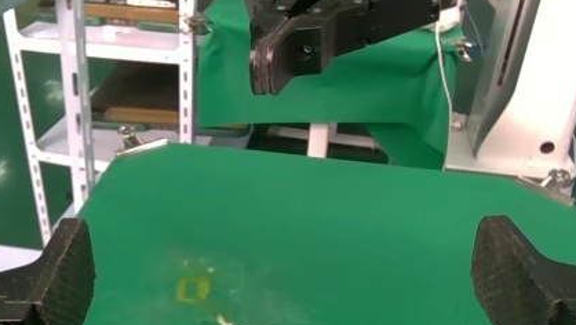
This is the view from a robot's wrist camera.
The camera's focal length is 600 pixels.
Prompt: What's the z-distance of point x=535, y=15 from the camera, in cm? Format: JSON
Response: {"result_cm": 204.7}

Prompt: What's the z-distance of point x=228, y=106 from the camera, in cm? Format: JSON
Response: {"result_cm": 155.2}

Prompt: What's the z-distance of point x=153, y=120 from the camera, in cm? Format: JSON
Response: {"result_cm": 180.9}

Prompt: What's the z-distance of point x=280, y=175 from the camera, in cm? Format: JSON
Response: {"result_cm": 80.9}

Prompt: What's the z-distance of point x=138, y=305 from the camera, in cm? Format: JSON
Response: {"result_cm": 57.4}

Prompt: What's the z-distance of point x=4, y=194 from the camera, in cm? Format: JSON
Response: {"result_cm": 222.9}

